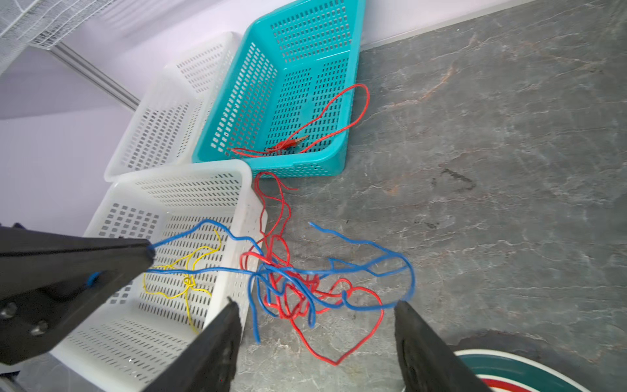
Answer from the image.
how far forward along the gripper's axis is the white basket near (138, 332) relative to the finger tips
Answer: Only counting the approach direction, the white basket near (138, 332) is forward of the fingertip plane by 6.1 inches.
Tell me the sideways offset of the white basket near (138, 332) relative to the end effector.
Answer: The left/right gap between the gripper fingers and the white basket near (138, 332) measures 11.0 inches to the left.
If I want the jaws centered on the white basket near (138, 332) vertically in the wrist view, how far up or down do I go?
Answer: The gripper's vertical error to the white basket near (138, 332), expressed in its own frame, is 10.2 inches down.
